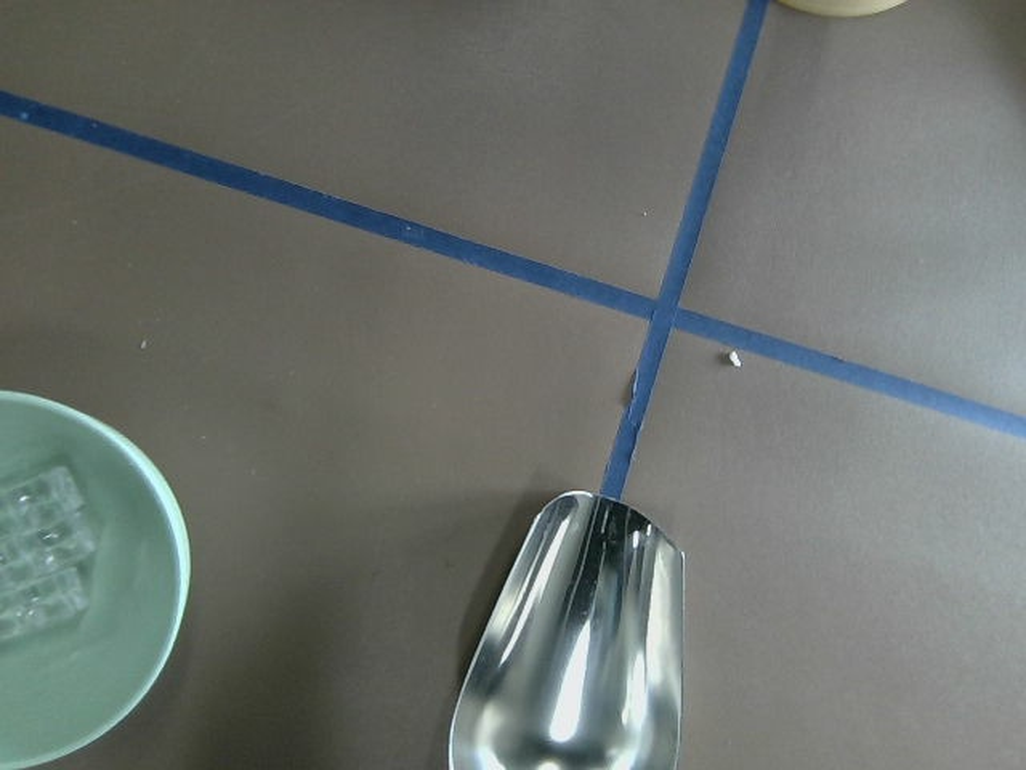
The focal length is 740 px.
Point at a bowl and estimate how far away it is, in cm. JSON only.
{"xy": [76, 674], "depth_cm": 30.0}
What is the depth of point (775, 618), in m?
0.354
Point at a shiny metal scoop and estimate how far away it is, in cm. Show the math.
Position in the image: (571, 685)
Opposite edges: (485, 630), (682, 633)
Size in pixels = √((682 − 485)² + (633 − 630)²) = 197 px
Physical size ≈ 9.1 cm
Distance = focal length × physical size ÷ size in pixels = 740 × 9.1 ÷ 197 = 34.2 cm
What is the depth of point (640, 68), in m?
0.344
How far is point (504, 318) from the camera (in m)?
0.337
